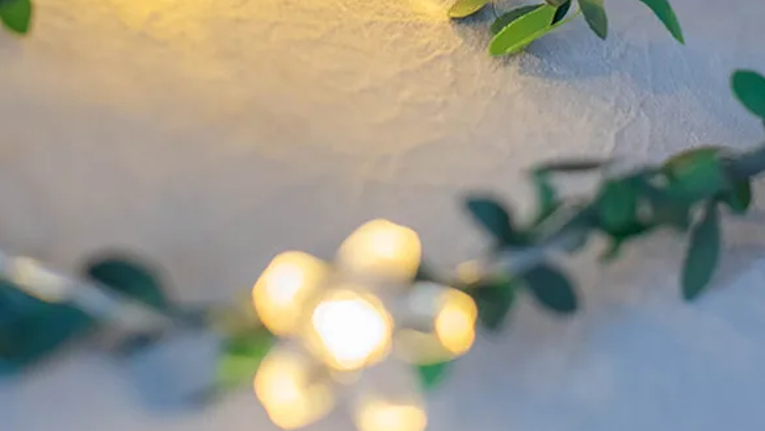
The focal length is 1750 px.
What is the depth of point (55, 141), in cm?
27.1
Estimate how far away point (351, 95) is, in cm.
29.4
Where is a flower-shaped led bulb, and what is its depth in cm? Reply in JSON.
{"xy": [357, 334], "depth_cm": 24.4}
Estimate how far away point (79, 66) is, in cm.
28.2
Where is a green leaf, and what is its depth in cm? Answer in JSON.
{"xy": [701, 252], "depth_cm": 27.2}
